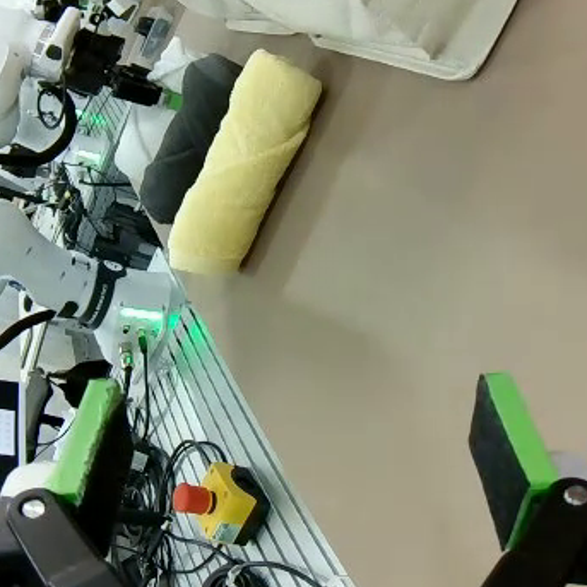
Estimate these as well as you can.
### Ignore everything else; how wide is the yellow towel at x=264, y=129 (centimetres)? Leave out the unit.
7.2

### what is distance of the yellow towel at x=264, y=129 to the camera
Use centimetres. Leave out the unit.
55.3

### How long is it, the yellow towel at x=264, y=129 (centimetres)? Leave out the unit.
21.3

